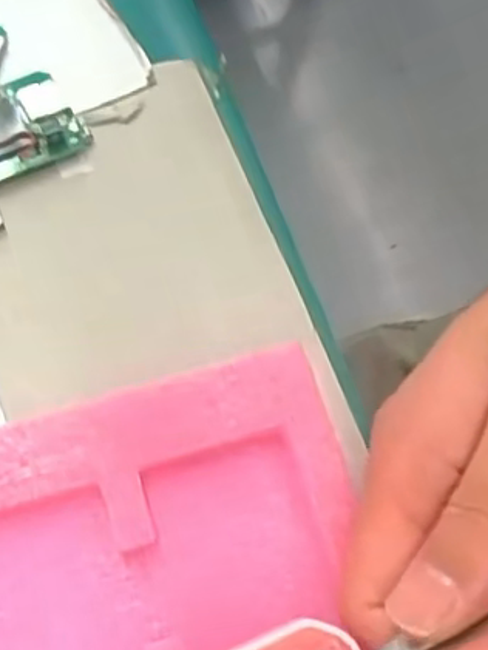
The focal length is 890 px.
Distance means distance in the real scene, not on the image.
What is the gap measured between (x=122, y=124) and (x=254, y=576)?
0.533ft

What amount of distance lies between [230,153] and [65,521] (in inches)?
5.46

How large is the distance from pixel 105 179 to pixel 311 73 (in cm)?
114.4

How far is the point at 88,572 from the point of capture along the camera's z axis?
243 mm

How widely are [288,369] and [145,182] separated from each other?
92 mm

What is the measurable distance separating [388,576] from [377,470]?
0.026 metres

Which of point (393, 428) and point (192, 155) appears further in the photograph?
point (192, 155)

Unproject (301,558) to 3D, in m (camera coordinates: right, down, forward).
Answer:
(0.016, 0.065, 0.245)

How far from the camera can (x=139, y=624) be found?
23.7 centimetres

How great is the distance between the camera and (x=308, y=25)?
4.653ft

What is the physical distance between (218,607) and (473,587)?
0.075 metres

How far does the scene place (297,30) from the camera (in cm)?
141.6

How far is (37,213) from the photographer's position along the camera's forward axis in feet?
0.981

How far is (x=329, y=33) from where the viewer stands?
1453mm

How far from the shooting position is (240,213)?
11.96 inches

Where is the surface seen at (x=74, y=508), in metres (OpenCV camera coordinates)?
(-0.047, 0.051, 0.249)

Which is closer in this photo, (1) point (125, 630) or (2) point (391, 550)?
(2) point (391, 550)

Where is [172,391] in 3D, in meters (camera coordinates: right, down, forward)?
(-0.020, 0.019, 0.256)

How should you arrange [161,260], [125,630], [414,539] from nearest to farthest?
[414,539], [125,630], [161,260]

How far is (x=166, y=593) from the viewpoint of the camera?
24.1 centimetres

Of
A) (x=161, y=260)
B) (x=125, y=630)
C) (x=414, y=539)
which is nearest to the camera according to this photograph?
(x=414, y=539)

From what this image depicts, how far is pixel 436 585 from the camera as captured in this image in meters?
0.197

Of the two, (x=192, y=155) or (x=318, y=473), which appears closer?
(x=318, y=473)
